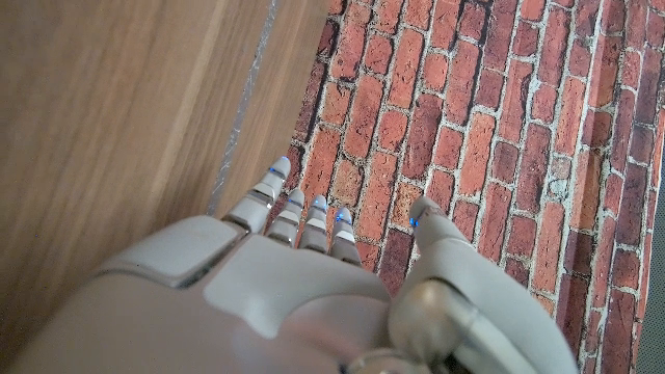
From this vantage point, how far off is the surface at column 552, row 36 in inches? about 21.9 inches
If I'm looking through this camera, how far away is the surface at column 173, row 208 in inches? about 6.6 inches
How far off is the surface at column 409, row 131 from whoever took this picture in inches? about 20.4 inches
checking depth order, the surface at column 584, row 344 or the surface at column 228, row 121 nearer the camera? the surface at column 228, row 121
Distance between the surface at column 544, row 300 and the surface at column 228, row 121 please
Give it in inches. about 27.2 inches
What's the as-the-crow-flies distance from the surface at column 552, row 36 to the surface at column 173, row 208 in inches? about 32.7 inches
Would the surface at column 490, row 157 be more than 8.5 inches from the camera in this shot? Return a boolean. true
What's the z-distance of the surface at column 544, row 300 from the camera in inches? about 20.0 inches
